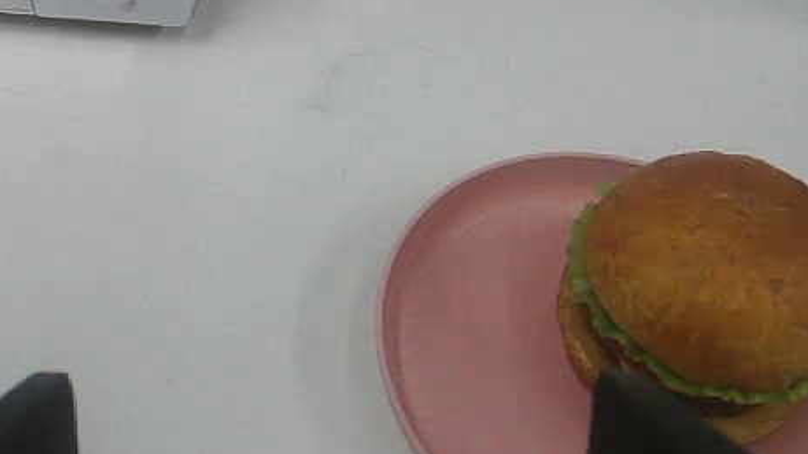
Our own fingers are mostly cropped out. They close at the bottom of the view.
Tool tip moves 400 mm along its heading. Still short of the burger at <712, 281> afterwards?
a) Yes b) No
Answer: b)
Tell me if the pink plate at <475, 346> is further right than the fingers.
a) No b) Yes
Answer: b)
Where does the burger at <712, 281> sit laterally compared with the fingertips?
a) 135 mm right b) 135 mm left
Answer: a)
